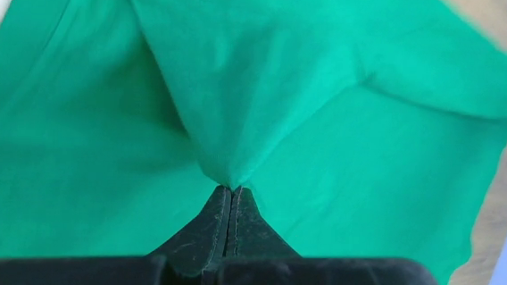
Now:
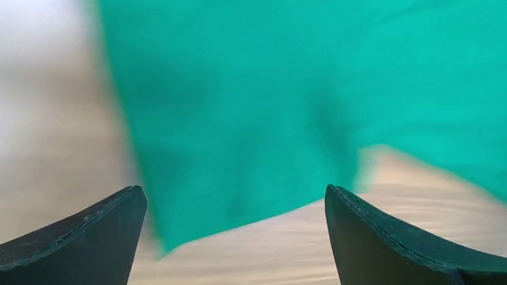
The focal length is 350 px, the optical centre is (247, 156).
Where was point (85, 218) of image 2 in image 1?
on the gripper
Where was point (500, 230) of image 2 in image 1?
hidden
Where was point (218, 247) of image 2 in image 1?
out of view
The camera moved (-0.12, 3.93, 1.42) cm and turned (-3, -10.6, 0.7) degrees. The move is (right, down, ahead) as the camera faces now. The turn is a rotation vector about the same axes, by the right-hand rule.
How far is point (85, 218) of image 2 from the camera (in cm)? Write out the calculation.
Same point in image 1: it moves with the camera, so can't triangulate
Depth by eye: about 10.6 cm
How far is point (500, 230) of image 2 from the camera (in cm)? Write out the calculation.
Same point in image 1: hidden, so can't triangulate
Depth by eye: about 38.9 cm
